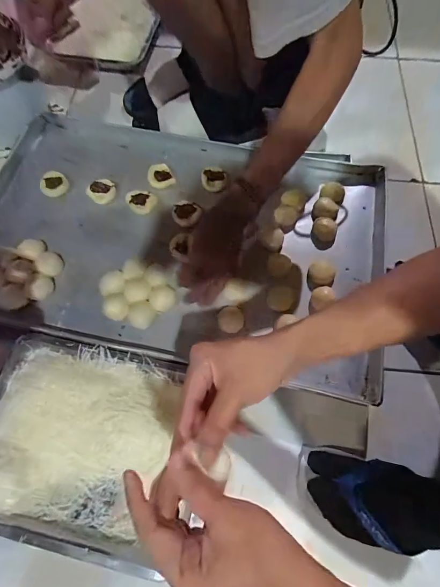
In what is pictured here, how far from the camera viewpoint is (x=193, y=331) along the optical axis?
1.796ft

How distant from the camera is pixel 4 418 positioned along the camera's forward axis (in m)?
0.470

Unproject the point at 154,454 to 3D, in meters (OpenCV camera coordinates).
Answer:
(-0.093, 0.229, 0.473)

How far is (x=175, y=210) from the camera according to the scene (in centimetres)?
61.7

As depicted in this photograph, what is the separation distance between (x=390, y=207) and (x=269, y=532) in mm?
650

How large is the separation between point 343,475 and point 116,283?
0.440 meters

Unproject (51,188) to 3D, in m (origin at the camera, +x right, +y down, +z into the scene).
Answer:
(-0.324, -0.202, 0.640)

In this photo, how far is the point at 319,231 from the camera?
59.8 centimetres

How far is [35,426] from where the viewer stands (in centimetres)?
47.6

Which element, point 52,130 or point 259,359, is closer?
point 259,359

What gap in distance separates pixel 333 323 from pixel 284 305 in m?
0.235

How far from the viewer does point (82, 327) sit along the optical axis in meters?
0.551

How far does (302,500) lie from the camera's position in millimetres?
459

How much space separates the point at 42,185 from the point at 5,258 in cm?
16.4

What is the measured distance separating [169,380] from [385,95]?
846mm

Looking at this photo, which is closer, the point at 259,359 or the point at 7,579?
the point at 259,359

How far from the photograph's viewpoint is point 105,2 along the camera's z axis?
82.6cm

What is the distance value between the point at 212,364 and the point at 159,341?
0.257 metres

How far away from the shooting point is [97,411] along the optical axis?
18.58 inches

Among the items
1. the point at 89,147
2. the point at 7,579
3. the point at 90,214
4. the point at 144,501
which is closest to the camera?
the point at 144,501

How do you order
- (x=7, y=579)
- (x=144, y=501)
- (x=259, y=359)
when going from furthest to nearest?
(x=7, y=579)
(x=259, y=359)
(x=144, y=501)

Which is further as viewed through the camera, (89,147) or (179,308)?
(89,147)

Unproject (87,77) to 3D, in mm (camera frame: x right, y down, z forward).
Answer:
(-318, -519, 800)
